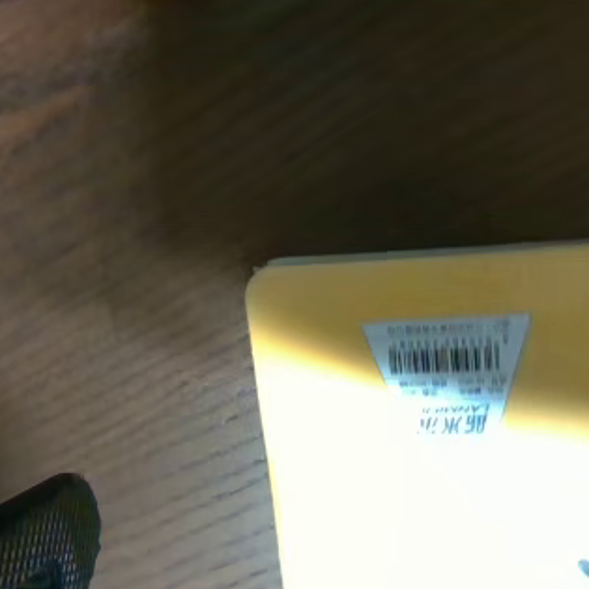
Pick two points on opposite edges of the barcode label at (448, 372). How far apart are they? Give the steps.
Real size ≈ 2.3 cm
Opposite edges: (446, 320), (452, 436)
Size in pixels = √((452 − 446)² + (436 − 320)²) = 116 px
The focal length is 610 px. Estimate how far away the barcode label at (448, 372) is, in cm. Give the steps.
Distance from the camera = focal length × real size / size in pixels = 610 × 2.3 / 116 = 12.1 cm
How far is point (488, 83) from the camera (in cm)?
12.1
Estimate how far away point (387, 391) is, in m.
0.120
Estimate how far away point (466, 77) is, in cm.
12.1
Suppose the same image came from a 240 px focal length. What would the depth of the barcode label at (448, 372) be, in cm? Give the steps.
Distance from the camera = focal length × real size / size in pixels = 240 × 2.3 / 116 = 4.8 cm
